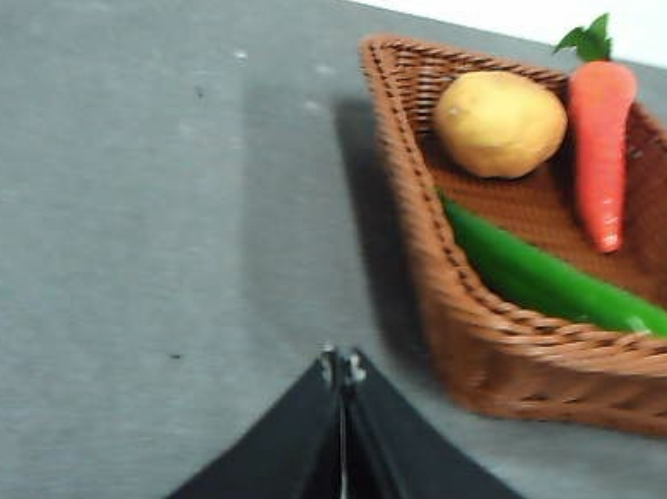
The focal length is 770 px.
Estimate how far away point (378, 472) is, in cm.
9.0
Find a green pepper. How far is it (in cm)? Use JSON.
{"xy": [561, 284], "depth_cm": 34.0}
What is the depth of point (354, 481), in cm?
10.8
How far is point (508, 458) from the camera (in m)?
0.299
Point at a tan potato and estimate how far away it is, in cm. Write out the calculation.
Pixel: (498, 122)
Opposite edges: (441, 93), (552, 154)
Size in pixels = sqrt((552 - 441)**2 + (154 - 93)**2) = 127 px
Physical size ~ 7.7 cm
Distance = focal length * physical size / size in pixels = 770 * 7.7 / 127 = 46.7 cm
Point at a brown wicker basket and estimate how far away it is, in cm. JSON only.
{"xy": [501, 346], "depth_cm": 26.1}
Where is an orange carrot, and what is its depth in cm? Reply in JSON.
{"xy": [602, 149], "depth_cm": 46.0}
